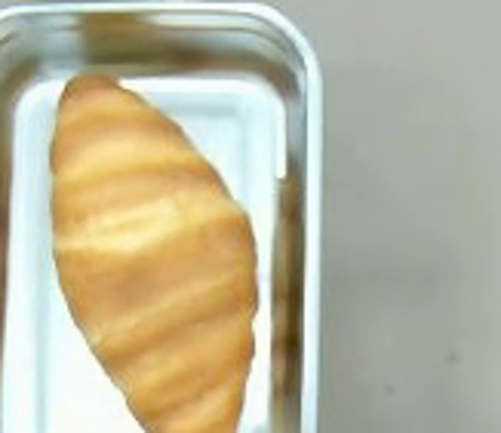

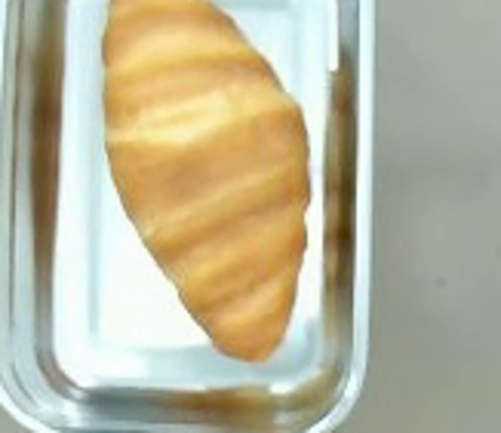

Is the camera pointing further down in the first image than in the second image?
no
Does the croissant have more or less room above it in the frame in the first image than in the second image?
more
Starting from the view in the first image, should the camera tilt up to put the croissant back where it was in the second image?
no
